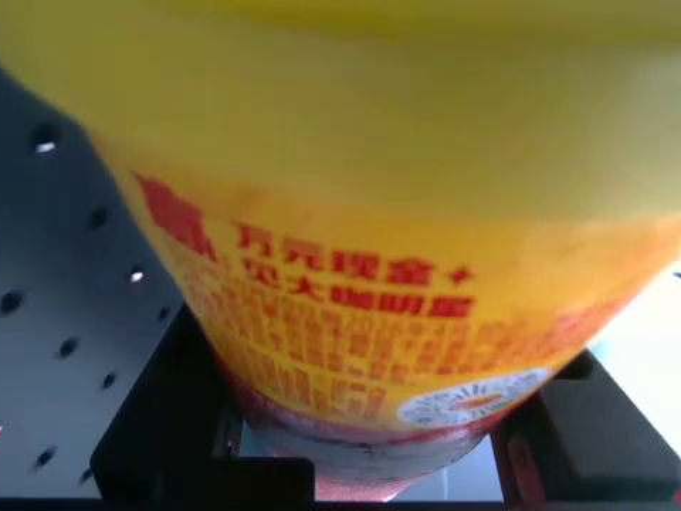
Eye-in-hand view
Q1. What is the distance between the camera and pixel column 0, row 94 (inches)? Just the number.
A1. 3.0

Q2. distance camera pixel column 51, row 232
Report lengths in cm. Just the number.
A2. 9.5

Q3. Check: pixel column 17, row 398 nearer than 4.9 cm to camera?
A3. No.

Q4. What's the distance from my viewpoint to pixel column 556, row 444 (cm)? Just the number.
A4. 7.2

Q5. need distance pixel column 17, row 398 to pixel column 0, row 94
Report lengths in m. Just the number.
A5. 0.069

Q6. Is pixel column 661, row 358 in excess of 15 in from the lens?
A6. No.

